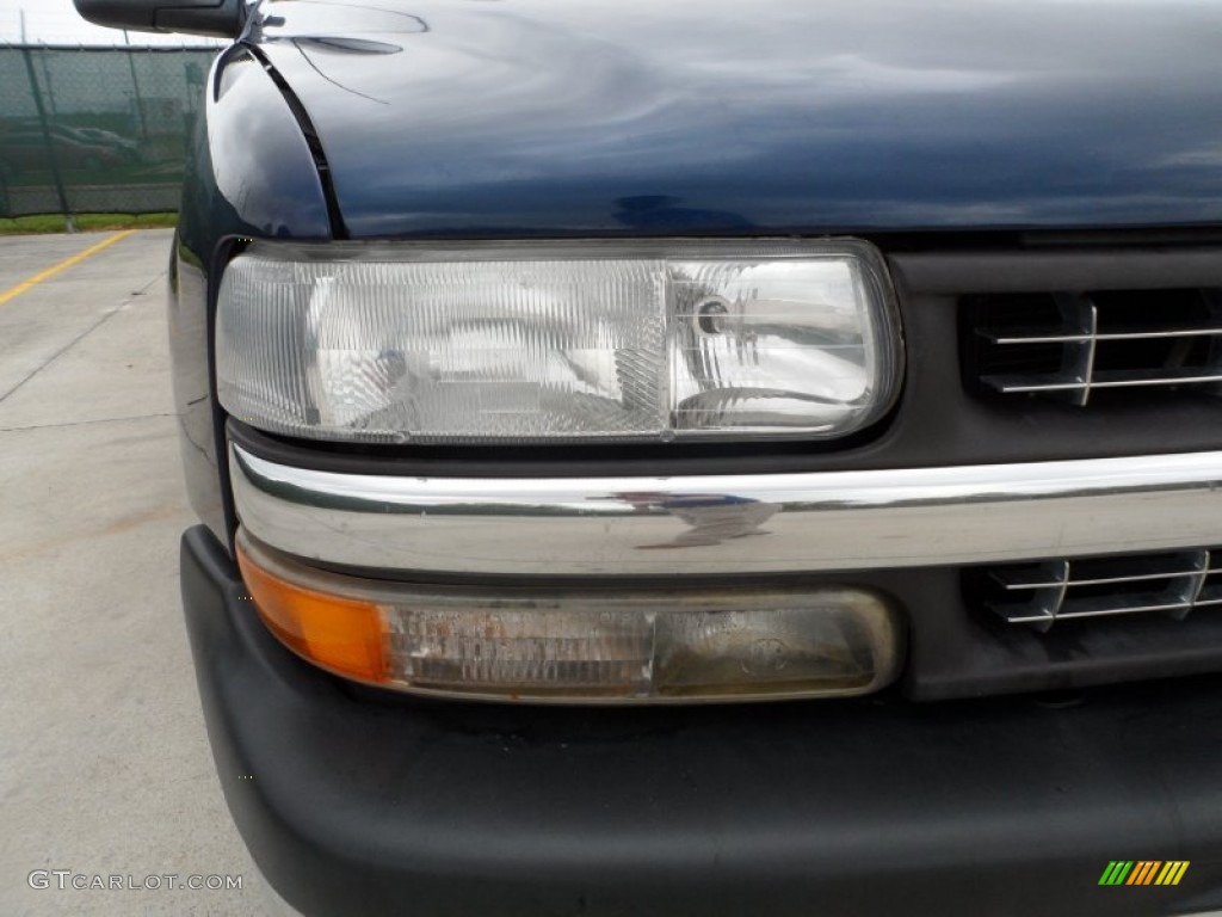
Query: Estimate the camera's range to the amber turn signal lens at (579, 635). Tell me briefly.
Result: Approximately 892 millimeters.
Query: Can you estimate how far the spot at (283, 281) is from the spot at (721, 404)? Tell me briefly.
Result: approx 288 millimeters
Query: Measure the straight-line distance from the amber turn signal lens at (579, 635) to the clear headlight lens at (554, 339). Answer in a sentence.
Result: It's about 197 millimeters.
Query: How distant is the spot at (883, 560) from the spot at (269, 233)? Tell me briefly.
Result: Just about 443 millimeters.
Query: How far is the clear headlight lens at (554, 339) from where the picture was taken? Tell me briefly.
Result: Close to 848 millimeters.
Query: The spot at (269, 233): more than 1000 millimeters from the lens or not? Write 1 for yes and 0 for no.
Result: 0
Query: Estimate how far from the lens the spot at (883, 560) is. Answer in a sentence.
Result: It's about 862 millimeters away.
